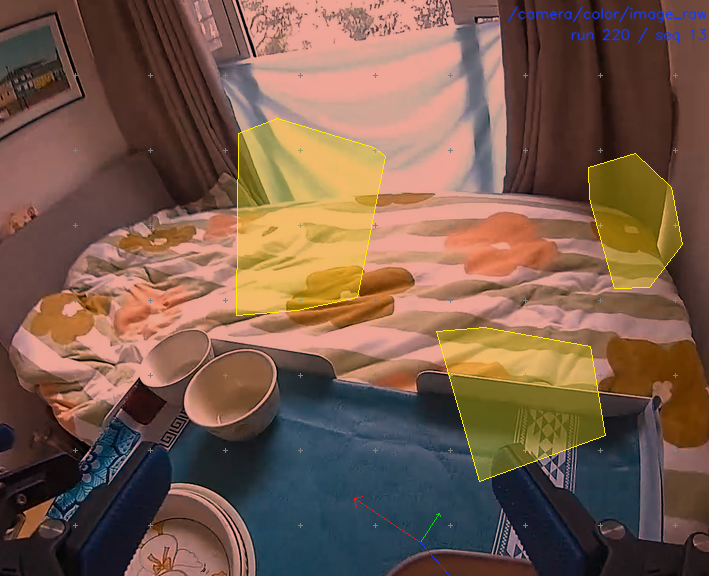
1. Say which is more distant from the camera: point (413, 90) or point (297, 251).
point (413, 90)
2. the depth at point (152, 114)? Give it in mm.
1486
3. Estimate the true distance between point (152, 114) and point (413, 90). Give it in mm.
1164
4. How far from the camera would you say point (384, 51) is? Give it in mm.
1184
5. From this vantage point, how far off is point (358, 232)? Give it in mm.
1040
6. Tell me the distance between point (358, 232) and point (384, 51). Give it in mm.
722
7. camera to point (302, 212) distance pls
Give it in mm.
1186
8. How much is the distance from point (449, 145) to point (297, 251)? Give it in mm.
688
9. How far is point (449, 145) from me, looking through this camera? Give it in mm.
1281
